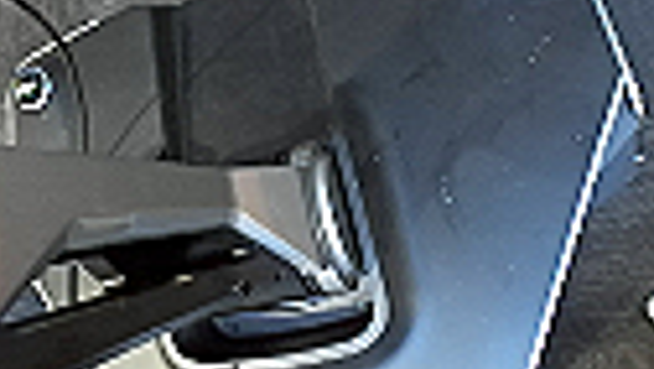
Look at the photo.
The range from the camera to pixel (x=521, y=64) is 387 mm.
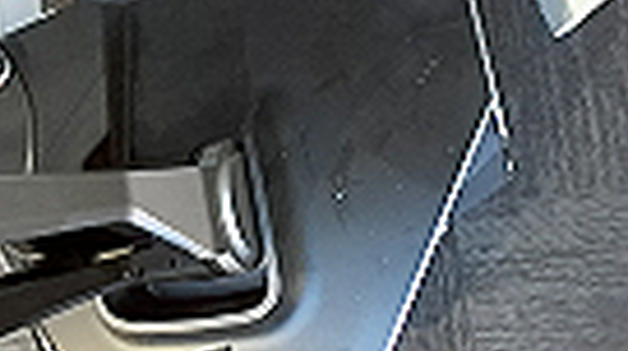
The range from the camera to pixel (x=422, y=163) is 387 mm.
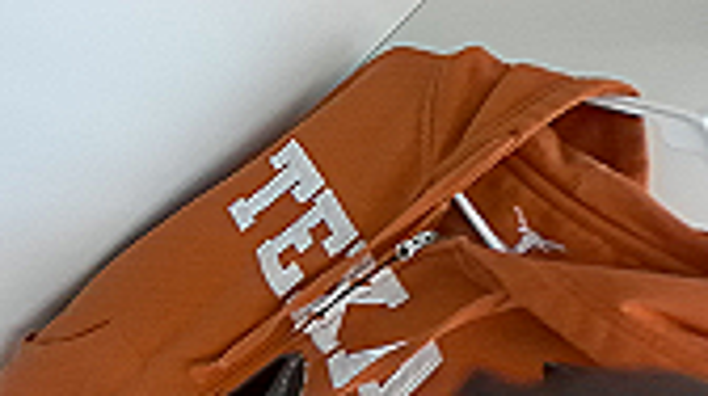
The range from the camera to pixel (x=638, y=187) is 224 mm.
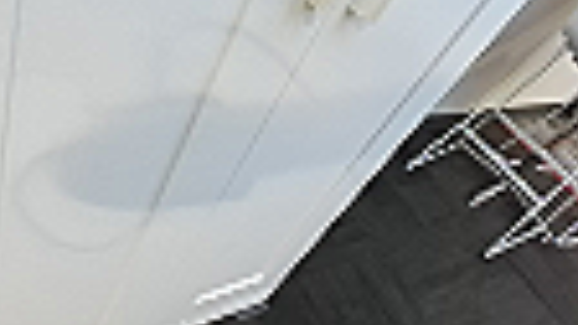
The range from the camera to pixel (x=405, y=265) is 1624 mm.
